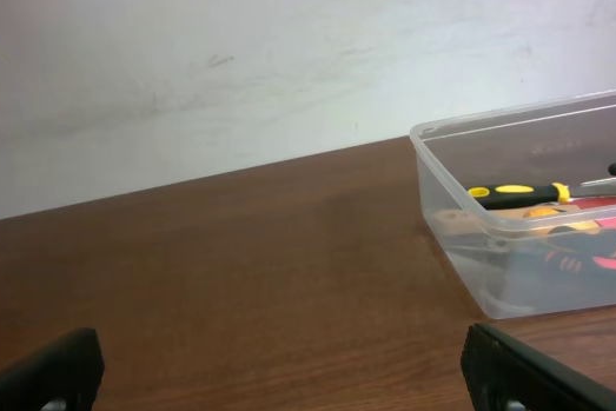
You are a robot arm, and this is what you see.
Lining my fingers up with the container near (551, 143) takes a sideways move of 27 cm right.
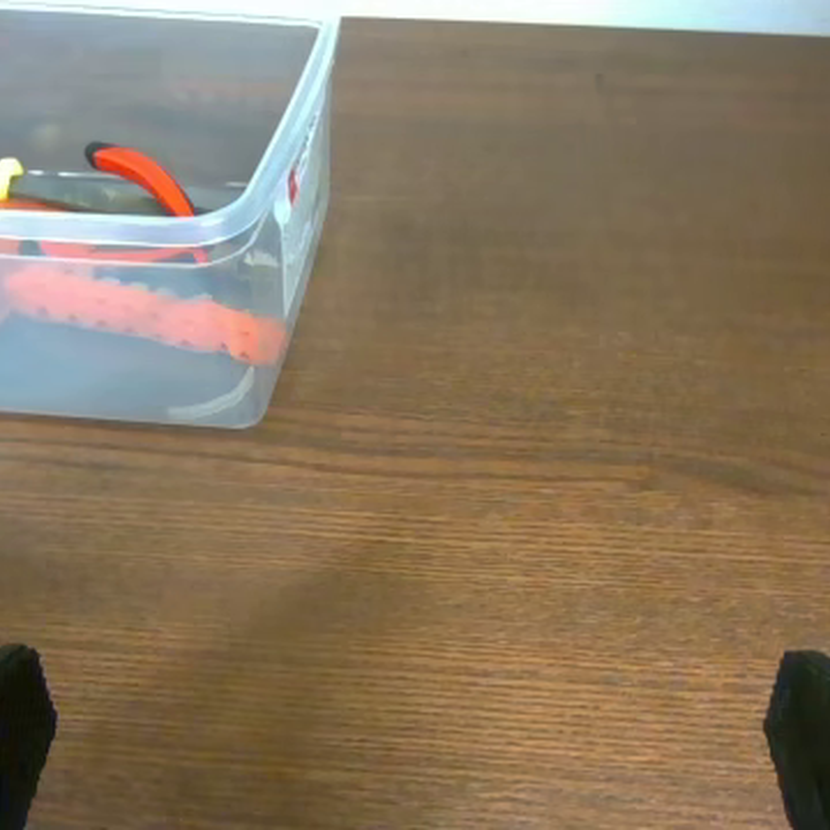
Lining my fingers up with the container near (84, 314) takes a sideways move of 10 cm left.
